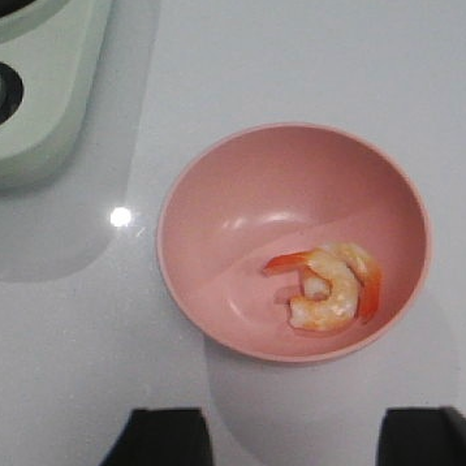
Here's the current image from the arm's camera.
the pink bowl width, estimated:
13.3cm.
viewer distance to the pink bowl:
36.6cm.
